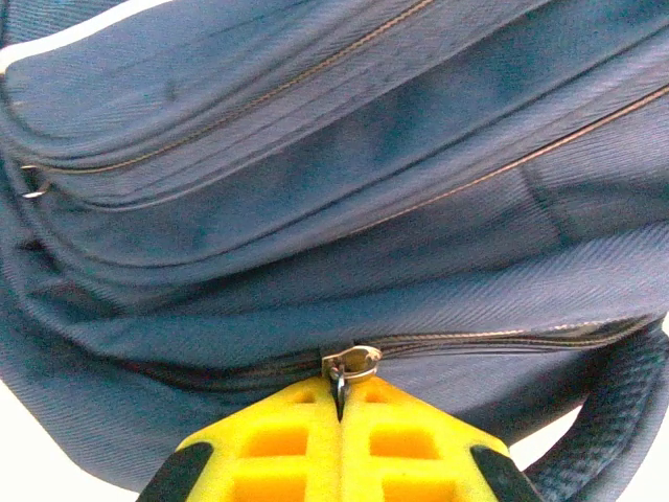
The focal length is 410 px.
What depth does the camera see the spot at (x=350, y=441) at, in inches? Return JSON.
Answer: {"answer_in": 2.5}
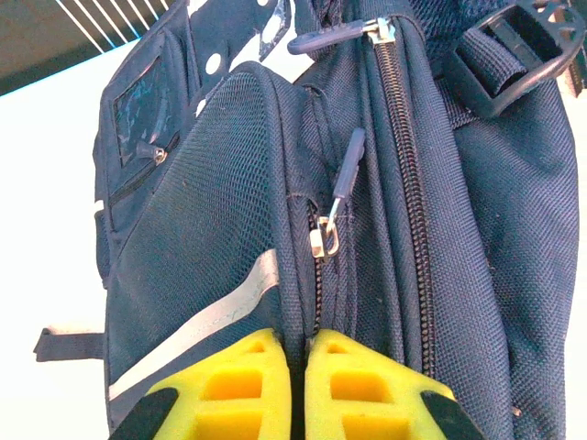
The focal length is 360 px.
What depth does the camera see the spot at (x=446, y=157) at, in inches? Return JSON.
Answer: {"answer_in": 4.2}
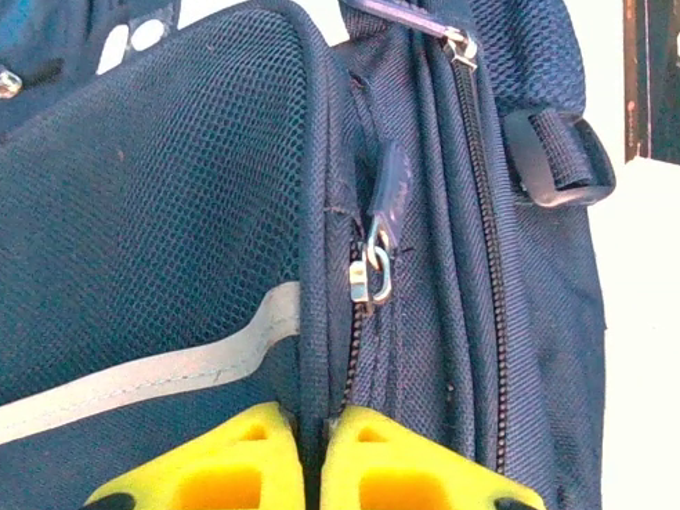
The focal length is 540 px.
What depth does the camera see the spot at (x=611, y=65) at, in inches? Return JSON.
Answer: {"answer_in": 15.2}
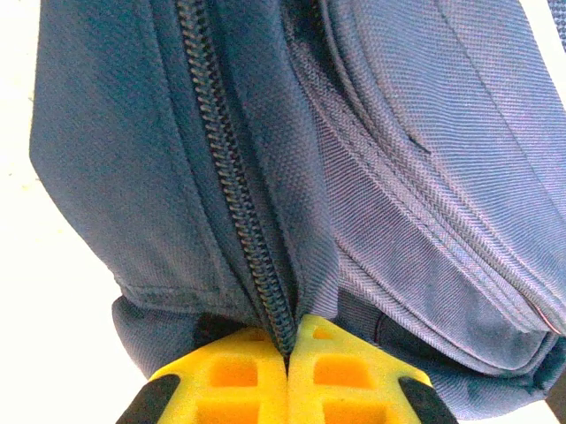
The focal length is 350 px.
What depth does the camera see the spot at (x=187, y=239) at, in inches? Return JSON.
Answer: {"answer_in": 3.0}
